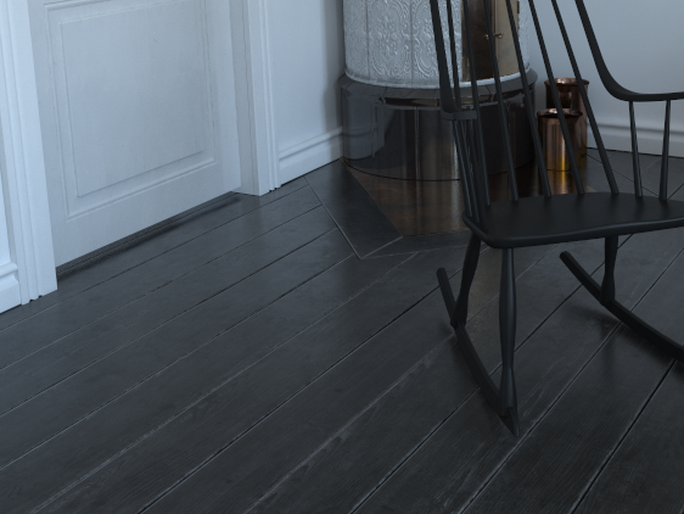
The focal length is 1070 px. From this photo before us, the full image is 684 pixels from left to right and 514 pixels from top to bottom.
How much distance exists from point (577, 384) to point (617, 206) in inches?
15.7

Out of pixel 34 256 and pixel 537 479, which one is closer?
pixel 537 479

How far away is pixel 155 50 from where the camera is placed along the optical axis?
3.33 m

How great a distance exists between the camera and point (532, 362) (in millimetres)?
2490

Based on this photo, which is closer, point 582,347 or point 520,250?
point 582,347

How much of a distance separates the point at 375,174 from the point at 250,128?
522 mm

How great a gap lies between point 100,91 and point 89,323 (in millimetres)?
733

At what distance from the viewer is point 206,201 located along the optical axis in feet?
12.0

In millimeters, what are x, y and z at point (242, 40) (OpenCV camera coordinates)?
(-340, -733, 3612)

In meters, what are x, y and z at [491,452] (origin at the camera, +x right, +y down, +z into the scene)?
(0.29, 0.37, 2.15)

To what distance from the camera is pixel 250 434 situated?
2.27m

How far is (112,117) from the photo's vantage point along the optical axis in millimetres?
3233

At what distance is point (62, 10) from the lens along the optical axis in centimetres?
300

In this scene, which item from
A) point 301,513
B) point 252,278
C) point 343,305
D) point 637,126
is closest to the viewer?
point 301,513

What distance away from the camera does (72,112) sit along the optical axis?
3097mm

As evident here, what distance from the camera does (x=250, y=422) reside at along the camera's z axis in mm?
2318

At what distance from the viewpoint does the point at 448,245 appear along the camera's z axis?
3232 mm

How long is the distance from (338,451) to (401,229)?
4.22ft

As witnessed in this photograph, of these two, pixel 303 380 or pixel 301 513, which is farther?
pixel 303 380

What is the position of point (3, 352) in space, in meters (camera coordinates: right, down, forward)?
(-0.81, 0.22, 2.70)

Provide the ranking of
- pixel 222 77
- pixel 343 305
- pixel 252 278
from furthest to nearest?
pixel 222 77, pixel 252 278, pixel 343 305

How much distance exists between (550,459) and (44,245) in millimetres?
1554

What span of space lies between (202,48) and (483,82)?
3.29ft
